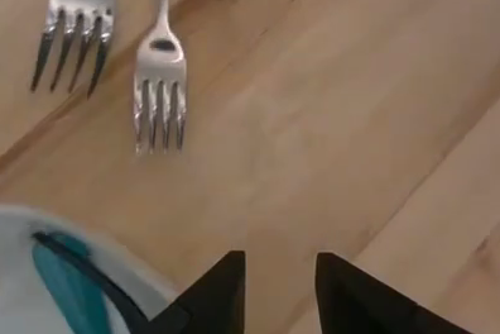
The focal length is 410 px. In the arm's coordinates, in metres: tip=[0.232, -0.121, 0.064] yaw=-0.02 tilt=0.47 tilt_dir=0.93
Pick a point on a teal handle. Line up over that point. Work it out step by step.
Teal handle: pixel (71, 294)
Going straight down, the gripper lands at: (226, 251)
Offset right in the picture ≈ -0.064 m
Offset up in the picture ≈ -0.015 m
Picture right, in the arm's axes = (cos(yaw), sin(yaw)) = (cos(-0.02), sin(-0.02)) = (1.000, -0.020)
Picture up, in the arm's axes = (-sin(yaw), cos(yaw)) = (0.020, 1.000)
Move = offset right × picture right + offset up × picture up = -0.064 × (1.000, -0.020) + (-0.015) × (0.020, 1.000) = (-0.064, -0.014) m
Goal = tip + move = (0.232, -0.121) + (-0.064, -0.014) = (0.168, -0.135) m
Length of the move = √((-0.064)² + (-0.014)²) = 0.066 m
Lined up before moving (within 0.02 m)? 0.066 ≥ 0.02, so no
